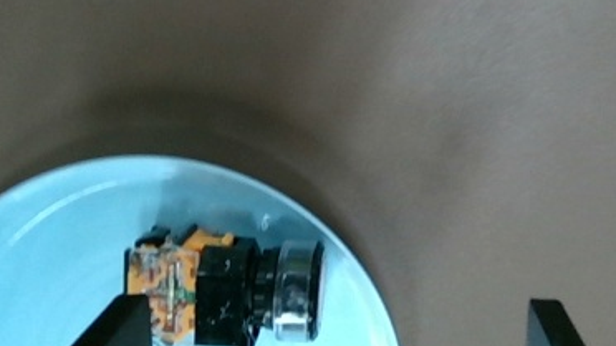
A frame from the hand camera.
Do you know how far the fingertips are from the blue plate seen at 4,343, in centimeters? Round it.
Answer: The blue plate seen at 4,343 is 16 cm away.
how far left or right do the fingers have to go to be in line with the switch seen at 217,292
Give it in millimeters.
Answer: Maybe 46 mm left.
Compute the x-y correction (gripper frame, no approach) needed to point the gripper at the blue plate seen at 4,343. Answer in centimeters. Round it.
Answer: Move 14 cm left and 5 cm down.
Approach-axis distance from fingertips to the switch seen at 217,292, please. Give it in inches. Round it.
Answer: Approx. 2 in.
